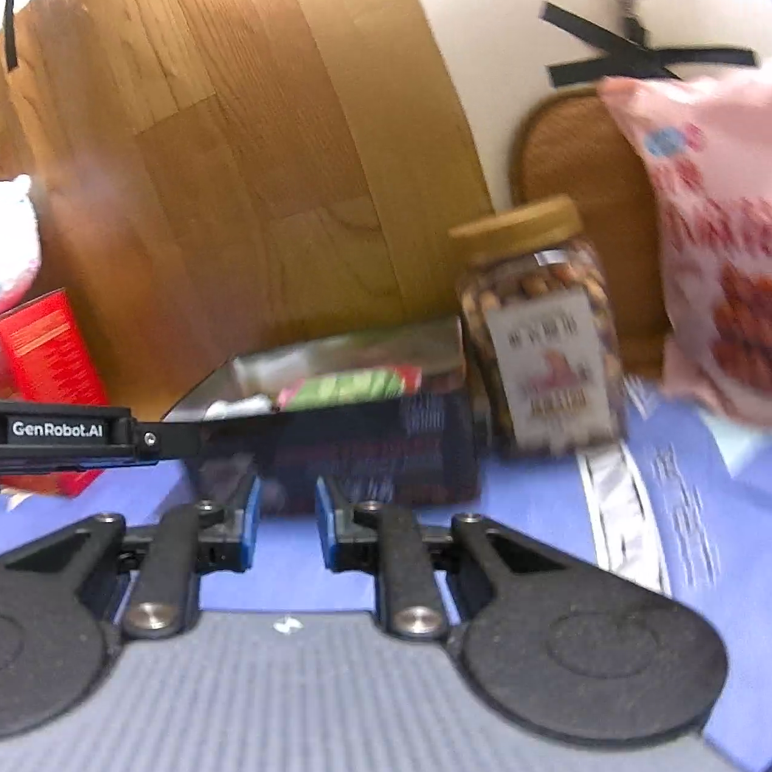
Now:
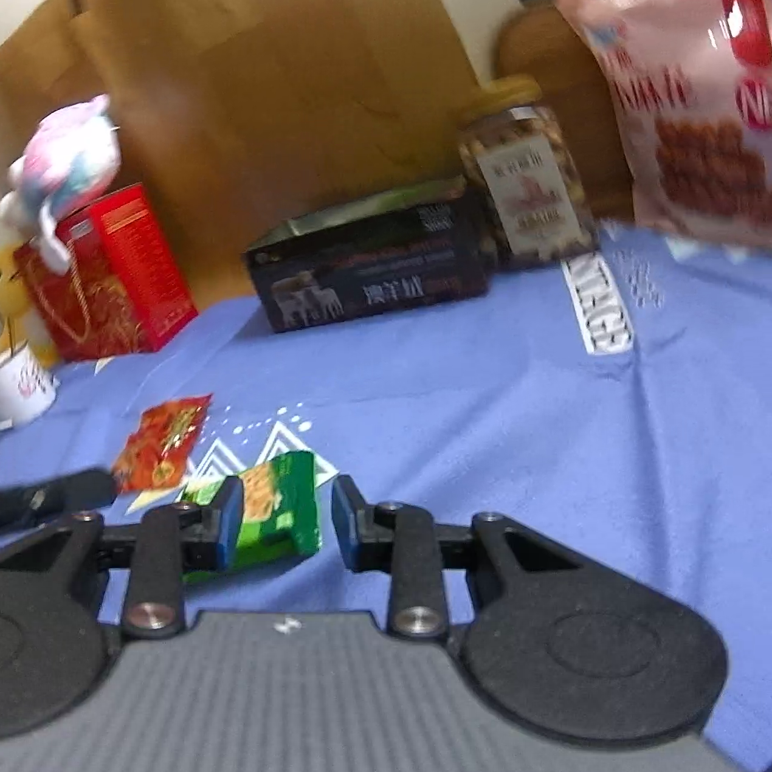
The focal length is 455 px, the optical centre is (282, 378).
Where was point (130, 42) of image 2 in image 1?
[62, 109]
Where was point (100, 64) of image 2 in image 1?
[30, 133]
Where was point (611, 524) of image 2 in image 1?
out of view
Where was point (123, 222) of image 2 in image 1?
[38, 341]
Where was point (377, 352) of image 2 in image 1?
[328, 597]
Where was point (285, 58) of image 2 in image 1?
[241, 145]
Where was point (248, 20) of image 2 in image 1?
[199, 91]
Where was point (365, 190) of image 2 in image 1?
[330, 325]
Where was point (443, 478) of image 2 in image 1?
out of view
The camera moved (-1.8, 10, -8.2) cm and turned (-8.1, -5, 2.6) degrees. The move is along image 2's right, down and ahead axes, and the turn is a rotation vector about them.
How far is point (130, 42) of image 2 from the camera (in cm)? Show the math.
Match in image 1: (62, 109)
Lens distortion: too large to triangulate
Estimated depth ≈ 41.8 cm
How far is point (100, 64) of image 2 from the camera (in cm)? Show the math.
Match in image 1: (30, 133)
Lens distortion: too large to triangulate
Estimated depth ≈ 44.7 cm
